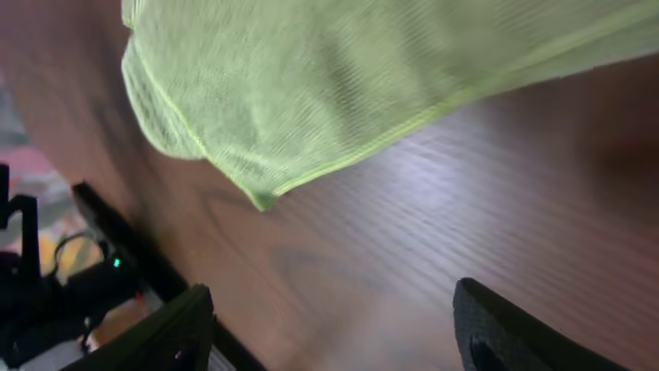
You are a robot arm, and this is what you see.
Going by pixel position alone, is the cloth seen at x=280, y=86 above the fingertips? yes
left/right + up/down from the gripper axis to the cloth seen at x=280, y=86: left: 2.2 cm; up: 4.8 cm
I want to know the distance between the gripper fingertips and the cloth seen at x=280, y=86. 10.3 cm
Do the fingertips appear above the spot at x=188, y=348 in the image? yes
